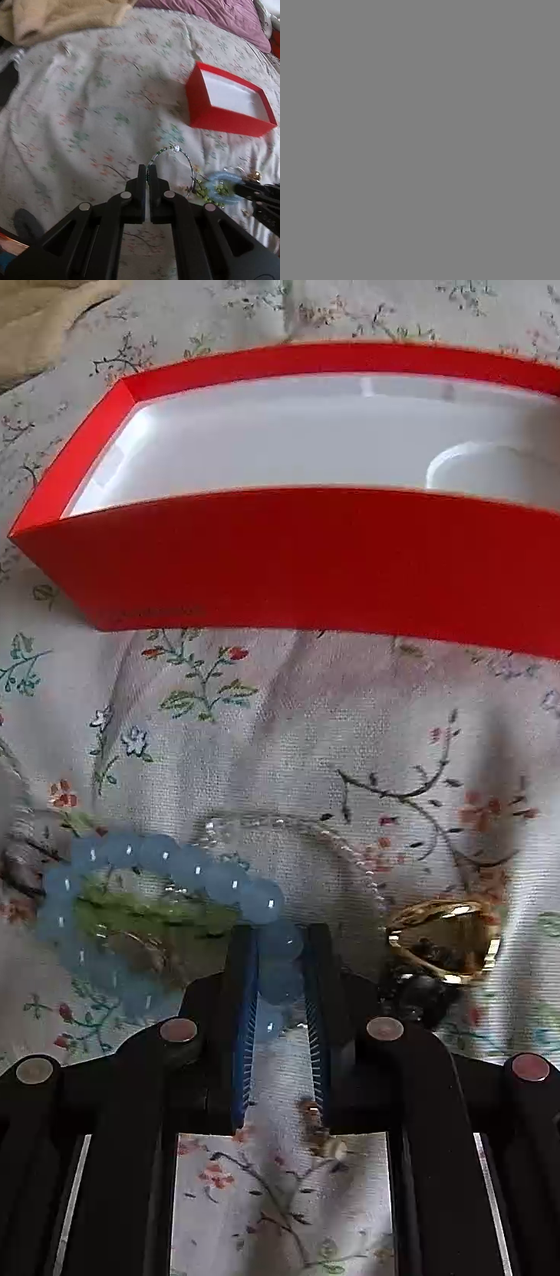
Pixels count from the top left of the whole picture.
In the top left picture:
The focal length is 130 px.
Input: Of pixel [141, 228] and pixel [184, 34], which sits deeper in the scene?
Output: Of pixel [141, 228] and pixel [184, 34], the more distant from the viewpoint is pixel [184, 34].
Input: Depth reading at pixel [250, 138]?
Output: The picture puts pixel [250, 138] at a depth of 0.190 m.
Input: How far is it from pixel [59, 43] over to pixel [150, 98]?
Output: The Euclidean distance from pixel [59, 43] to pixel [150, 98] measures 0.328 m.
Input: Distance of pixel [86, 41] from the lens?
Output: As far as I can tell, pixel [86, 41] is 0.249 m from the camera.
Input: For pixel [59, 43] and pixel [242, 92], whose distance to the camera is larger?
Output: Measured from the camera, the farther of pixel [59, 43] and pixel [242, 92] is pixel [59, 43].
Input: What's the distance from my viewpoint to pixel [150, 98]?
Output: Looking through the camera, pixel [150, 98] is about 0.191 m away.
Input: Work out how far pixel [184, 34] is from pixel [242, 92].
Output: The direct distance between pixel [184, 34] and pixel [242, 92] works out to 0.211 m.
